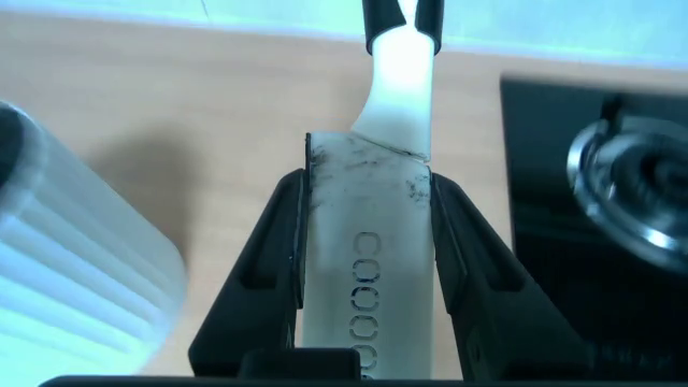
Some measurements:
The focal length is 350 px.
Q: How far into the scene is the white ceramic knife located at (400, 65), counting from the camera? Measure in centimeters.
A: ~13.0 centimeters.
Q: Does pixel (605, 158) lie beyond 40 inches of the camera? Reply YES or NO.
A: NO.
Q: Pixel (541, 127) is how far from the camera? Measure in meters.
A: ~0.459 meters.
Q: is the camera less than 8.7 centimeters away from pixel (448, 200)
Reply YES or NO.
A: NO.
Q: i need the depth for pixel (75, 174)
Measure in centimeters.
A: ~22.7 centimeters.
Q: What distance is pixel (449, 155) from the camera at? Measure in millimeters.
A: ~445 millimeters.
